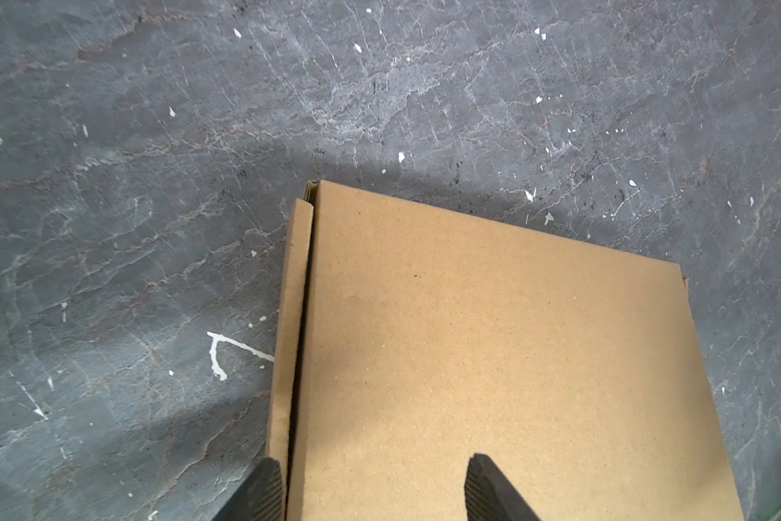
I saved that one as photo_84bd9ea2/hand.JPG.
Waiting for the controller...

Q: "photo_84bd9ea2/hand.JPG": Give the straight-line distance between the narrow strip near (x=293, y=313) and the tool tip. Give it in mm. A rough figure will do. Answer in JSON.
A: {"value_mm": 69}
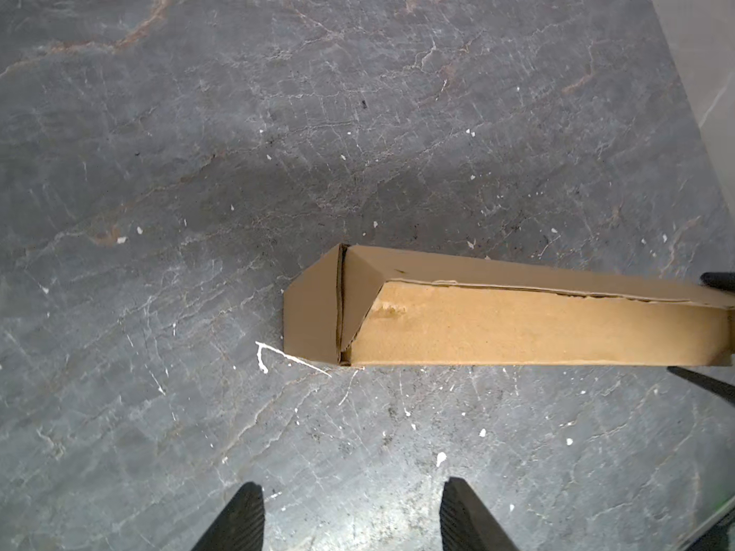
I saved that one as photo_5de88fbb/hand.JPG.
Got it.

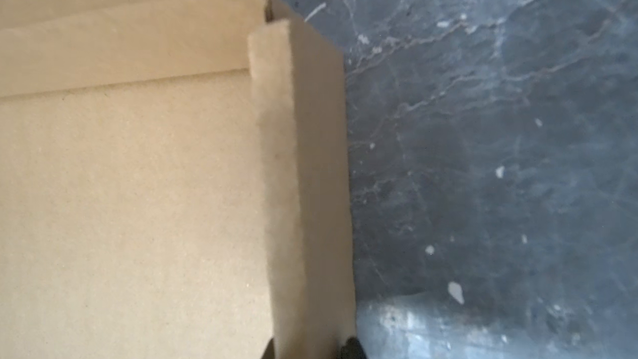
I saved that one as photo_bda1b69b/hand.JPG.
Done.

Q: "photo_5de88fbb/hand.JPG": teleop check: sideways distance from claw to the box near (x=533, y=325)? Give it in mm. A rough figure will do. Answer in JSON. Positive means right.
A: {"right_mm": 98}
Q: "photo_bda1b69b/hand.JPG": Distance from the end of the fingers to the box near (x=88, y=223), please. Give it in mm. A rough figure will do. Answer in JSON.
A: {"value_mm": 119}
